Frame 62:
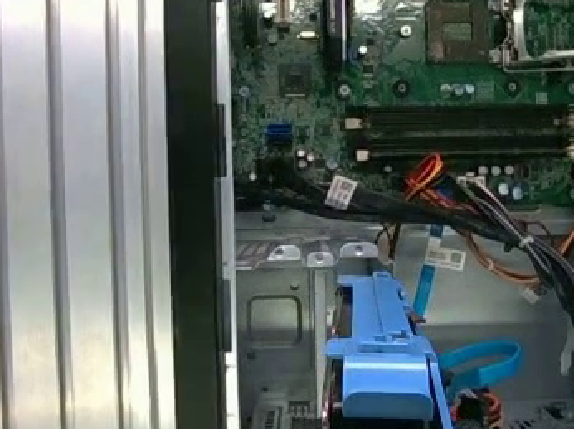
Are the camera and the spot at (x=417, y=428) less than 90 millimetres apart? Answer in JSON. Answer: {"answer": false}
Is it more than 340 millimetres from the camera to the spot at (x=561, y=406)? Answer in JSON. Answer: {"answer": true}
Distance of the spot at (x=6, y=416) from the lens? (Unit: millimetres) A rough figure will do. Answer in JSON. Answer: {"answer_mm": 472}
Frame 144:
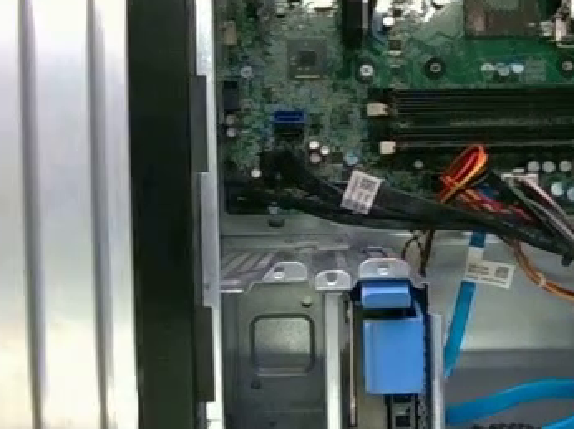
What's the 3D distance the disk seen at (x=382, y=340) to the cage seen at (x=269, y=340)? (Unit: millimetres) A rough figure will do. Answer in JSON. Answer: {"answer_mm": 166}
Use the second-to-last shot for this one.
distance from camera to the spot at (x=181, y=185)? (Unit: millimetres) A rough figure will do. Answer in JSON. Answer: {"answer_mm": 283}
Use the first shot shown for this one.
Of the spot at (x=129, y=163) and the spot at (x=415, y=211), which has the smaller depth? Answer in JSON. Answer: {"answer": "spot at (x=415, y=211)"}
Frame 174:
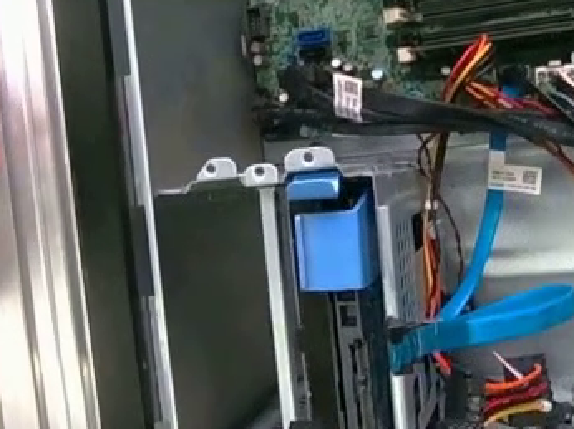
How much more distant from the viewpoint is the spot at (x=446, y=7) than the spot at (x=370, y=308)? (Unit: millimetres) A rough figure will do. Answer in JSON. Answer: {"answer_mm": 99}
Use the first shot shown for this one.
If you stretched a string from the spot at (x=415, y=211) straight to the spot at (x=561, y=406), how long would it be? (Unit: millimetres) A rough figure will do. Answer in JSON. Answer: {"answer_mm": 206}
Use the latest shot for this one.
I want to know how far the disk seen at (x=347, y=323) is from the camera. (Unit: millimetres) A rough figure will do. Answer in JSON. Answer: {"answer_mm": 225}
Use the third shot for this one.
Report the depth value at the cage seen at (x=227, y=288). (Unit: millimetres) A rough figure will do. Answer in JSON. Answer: {"answer_mm": 317}
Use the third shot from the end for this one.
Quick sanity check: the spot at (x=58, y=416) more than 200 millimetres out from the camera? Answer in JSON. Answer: {"answer": true}
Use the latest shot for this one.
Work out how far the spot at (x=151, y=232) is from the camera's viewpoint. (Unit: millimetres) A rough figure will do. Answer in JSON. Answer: {"answer_mm": 230}
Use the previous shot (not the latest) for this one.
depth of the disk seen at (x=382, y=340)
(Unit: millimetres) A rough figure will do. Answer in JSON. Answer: {"answer_mm": 229}
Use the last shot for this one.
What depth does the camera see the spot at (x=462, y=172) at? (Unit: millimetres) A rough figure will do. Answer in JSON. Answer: {"answer_mm": 352}
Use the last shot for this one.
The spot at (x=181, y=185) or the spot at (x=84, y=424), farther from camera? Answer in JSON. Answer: {"answer": "spot at (x=84, y=424)"}
